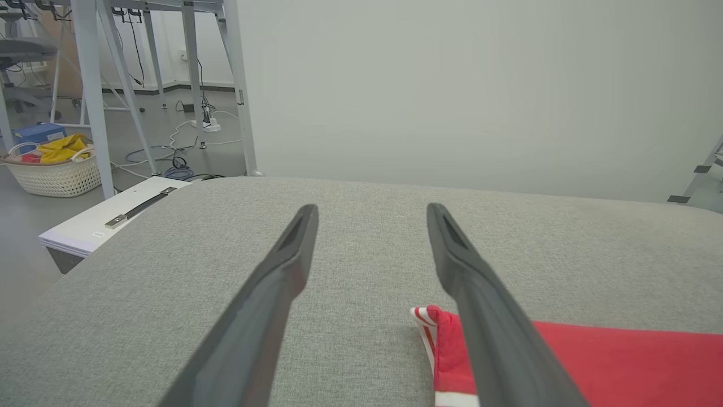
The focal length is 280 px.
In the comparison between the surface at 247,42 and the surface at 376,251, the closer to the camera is the surface at 376,251.
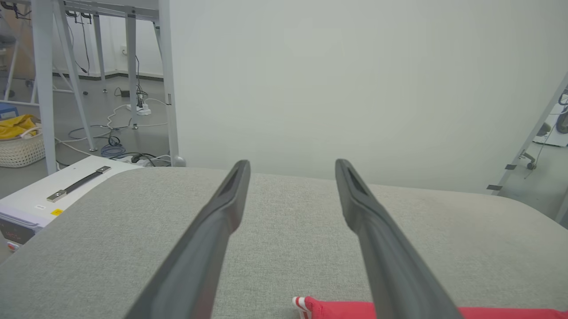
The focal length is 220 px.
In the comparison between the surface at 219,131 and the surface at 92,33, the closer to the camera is the surface at 219,131.
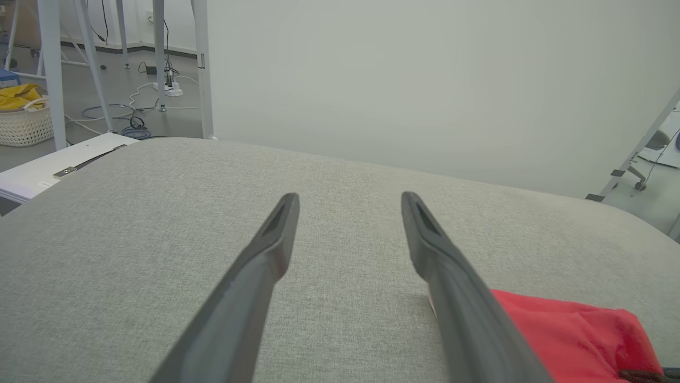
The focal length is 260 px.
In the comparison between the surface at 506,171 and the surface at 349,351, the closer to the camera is the surface at 349,351.
